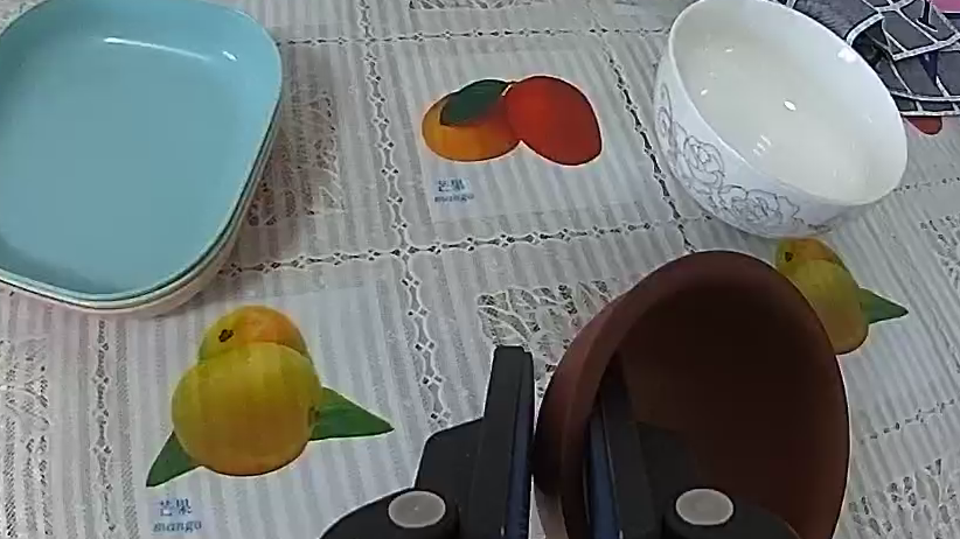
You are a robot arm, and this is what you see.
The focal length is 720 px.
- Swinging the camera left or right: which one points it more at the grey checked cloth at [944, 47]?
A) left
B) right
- B
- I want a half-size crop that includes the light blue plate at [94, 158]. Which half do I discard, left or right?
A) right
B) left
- A
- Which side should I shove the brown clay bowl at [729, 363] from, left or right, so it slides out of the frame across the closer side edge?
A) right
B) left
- B
